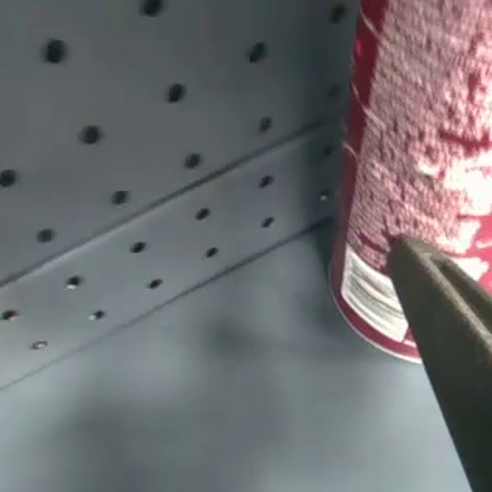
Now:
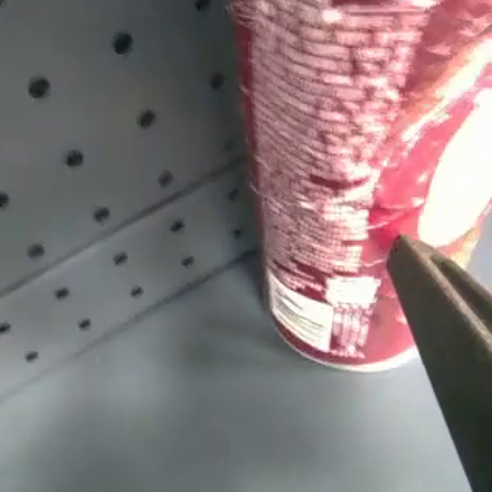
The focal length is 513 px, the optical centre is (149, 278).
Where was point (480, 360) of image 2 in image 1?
on the gripper
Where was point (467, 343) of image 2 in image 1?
on the gripper
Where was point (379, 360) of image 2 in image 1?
hidden
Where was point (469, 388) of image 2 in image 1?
on the gripper
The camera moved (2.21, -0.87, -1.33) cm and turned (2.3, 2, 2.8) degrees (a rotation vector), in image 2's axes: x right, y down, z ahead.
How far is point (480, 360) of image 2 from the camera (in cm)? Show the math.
Same point in image 1: it moves with the camera, so can't triangulate
Depth ~ 9.0 cm
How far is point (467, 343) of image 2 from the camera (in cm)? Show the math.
Same point in image 1: it moves with the camera, so can't triangulate
Depth ~ 9.3 cm
